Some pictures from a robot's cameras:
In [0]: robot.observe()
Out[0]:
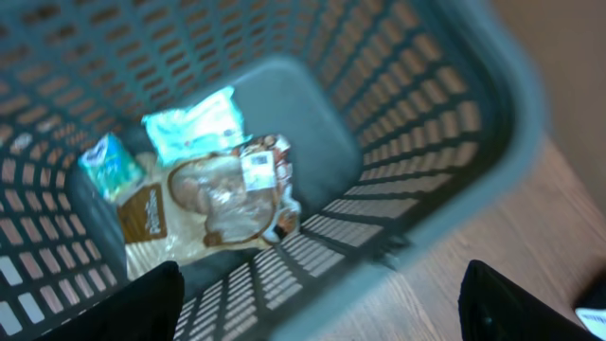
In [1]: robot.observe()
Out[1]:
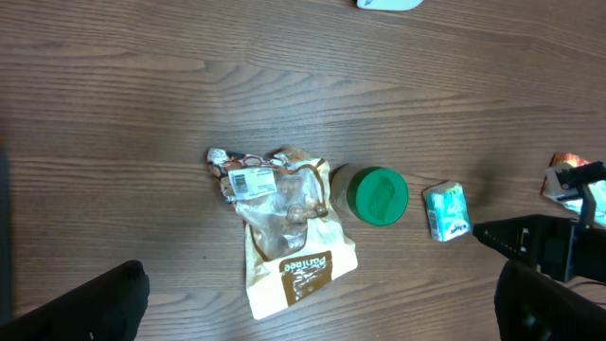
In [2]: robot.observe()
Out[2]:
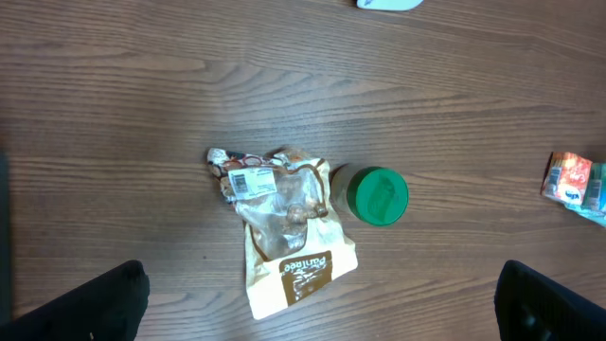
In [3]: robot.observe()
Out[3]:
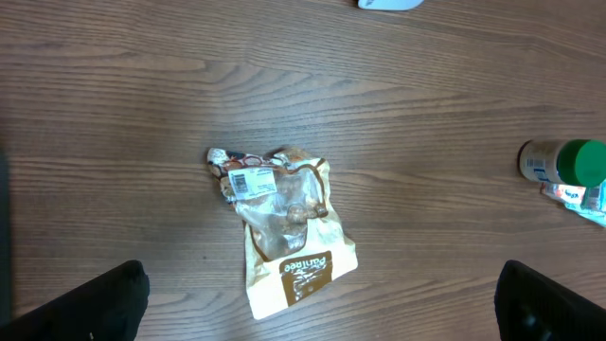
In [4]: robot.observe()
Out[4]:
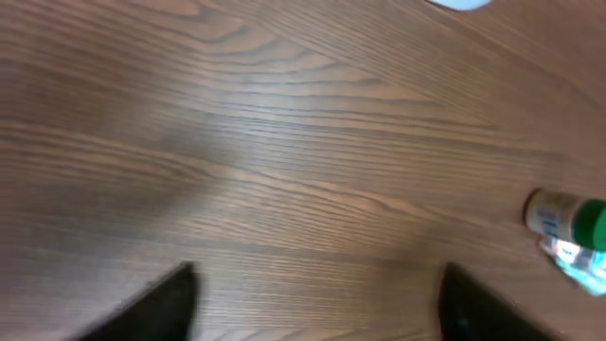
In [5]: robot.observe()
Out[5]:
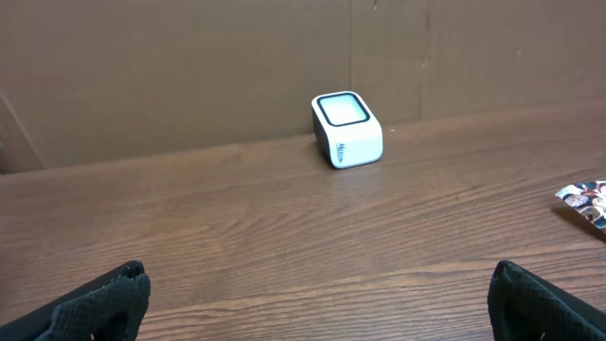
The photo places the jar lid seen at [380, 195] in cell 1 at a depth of 0.343 m.
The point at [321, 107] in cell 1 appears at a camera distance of 0.402 m.
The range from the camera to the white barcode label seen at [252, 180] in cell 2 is 0.346 m.
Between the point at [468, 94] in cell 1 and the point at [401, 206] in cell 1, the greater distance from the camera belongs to the point at [468, 94] in cell 1.
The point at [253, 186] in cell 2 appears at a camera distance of 0.348 m.
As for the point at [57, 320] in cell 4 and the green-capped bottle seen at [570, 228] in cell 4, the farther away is the green-capped bottle seen at [570, 228] in cell 4.
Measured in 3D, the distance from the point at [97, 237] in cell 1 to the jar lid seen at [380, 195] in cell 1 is 0.327 m.
